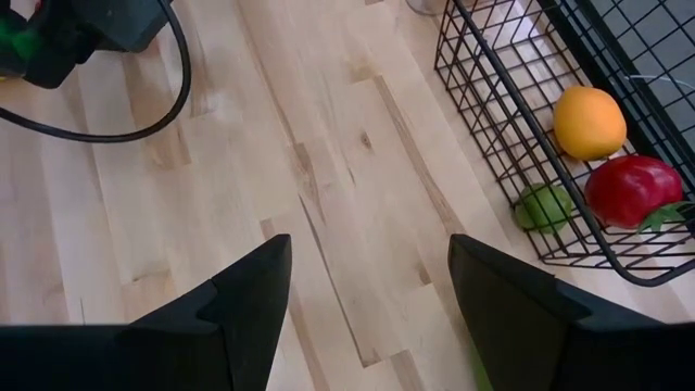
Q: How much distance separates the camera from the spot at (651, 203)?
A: Estimated at 0.297 m.
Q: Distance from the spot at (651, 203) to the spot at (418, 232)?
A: Straight line: 0.198 m.
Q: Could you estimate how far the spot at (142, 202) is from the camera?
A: Looks like 0.333 m.
